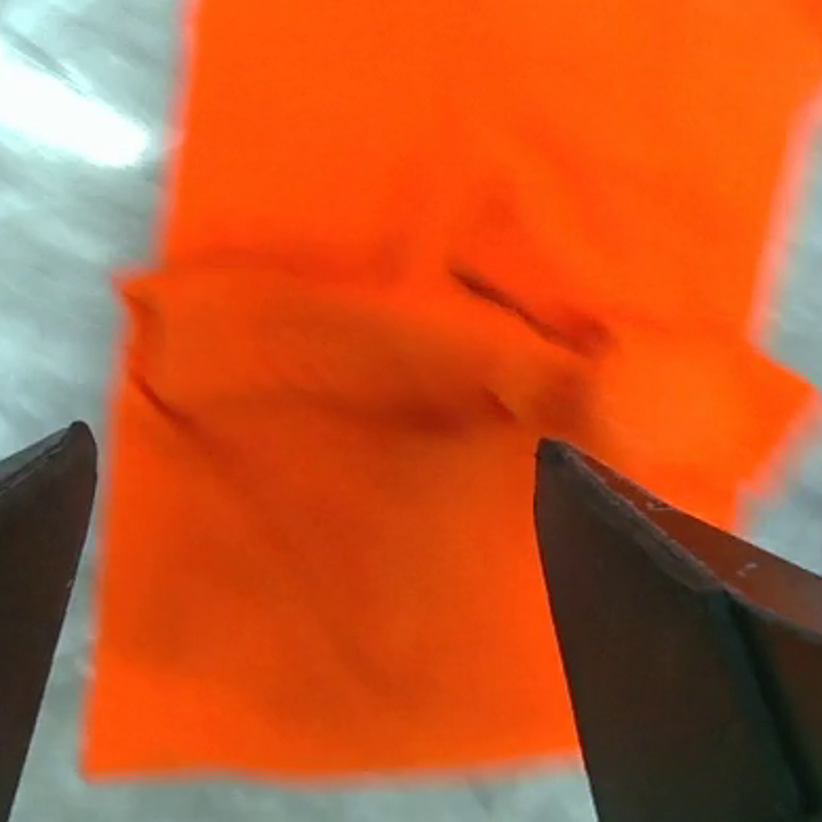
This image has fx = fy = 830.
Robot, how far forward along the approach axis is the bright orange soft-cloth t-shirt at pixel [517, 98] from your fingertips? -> approx. 136 mm
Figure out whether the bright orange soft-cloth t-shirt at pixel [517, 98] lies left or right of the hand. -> right
